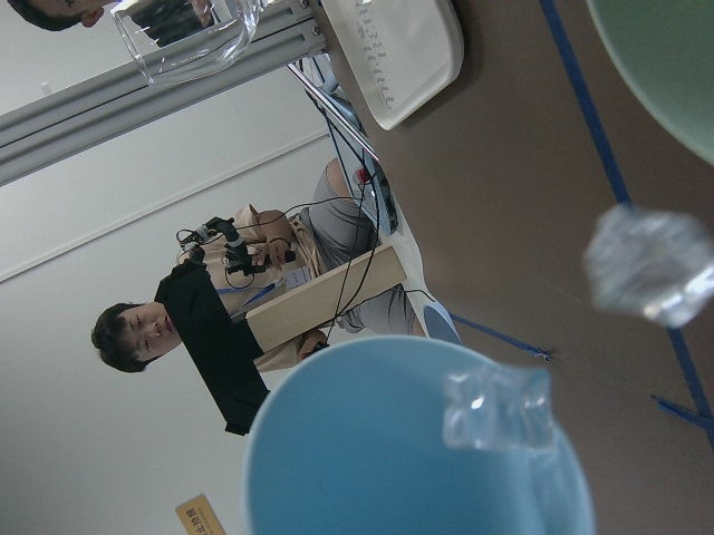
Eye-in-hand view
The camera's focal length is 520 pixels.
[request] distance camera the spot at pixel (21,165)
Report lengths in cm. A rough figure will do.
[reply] 54 centimeters
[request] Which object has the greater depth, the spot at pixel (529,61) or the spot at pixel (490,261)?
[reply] the spot at pixel (490,261)
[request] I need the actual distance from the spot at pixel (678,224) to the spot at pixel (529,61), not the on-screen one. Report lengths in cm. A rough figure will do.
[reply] 12 centimeters
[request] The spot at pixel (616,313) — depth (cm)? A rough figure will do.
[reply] 32 centimeters
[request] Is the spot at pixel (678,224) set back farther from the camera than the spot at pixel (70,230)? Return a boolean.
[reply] false
